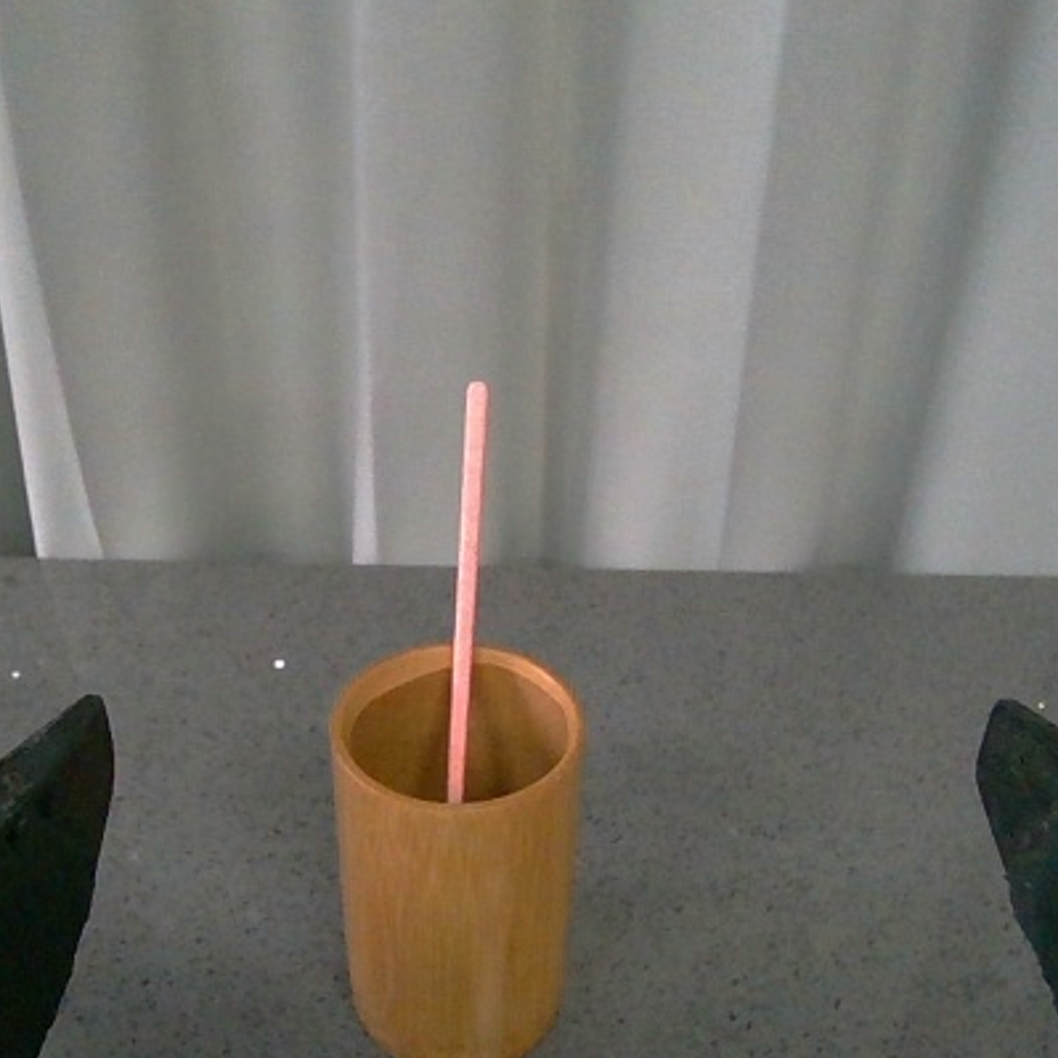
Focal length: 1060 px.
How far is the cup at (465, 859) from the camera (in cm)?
34.0
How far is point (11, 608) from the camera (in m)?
0.62
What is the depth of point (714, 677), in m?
0.56
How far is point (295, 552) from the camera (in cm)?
70.1
